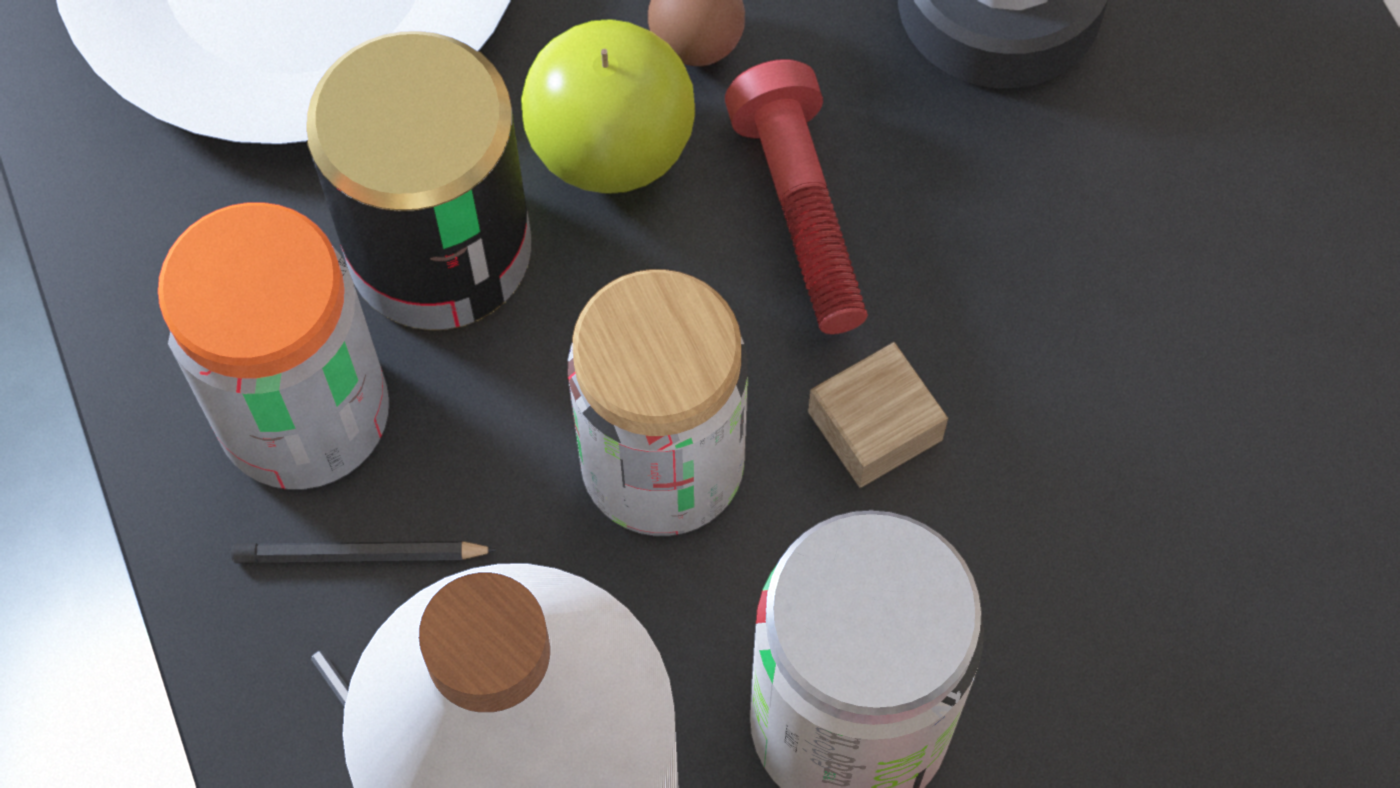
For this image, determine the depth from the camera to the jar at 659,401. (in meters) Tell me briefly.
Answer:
Somewhere near 0.776 m.
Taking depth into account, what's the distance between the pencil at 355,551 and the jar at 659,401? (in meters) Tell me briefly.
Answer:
It comes to 0.158 m.
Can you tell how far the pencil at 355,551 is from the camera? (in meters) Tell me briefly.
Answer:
Looks like 0.867 m.
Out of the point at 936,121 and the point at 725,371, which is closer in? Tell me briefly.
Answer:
That's the point at 725,371.
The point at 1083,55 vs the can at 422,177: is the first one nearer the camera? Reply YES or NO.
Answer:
NO.
